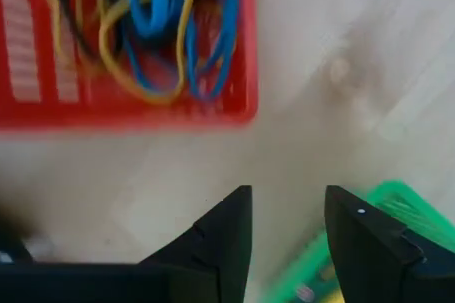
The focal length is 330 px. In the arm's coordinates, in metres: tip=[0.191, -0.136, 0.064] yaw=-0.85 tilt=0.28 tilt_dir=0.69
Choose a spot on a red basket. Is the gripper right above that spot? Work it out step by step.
Red basket: pixel (36, 96)
Going straight down, the gripper lands at: (275, 168)
Error right in the picture ≈ -0.115 m
Error up in the picture ≈ 0.039 m
Picture right, in the arm's axes = (cos(yaw), sin(yaw)) = (cos(-0.85), sin(-0.85)) = (0.660, -0.751)
Picture up, in the arm's axes = (-sin(yaw), cos(yaw)) = (0.751, 0.660)
Move = error right × picture right + error up × picture up = -0.115 × (0.660, -0.751) + 0.039 × (0.751, 0.660) = (-0.047, 0.112) m
Goal = tip + move = (0.191, -0.136) + (-0.047, 0.112) = (0.144, -0.024) m
Length of the move = √((-0.047)² + 0.112²) = 0.121 m
Lined up (within 0.02 m)? 0.121 ≥ 0.02, so no
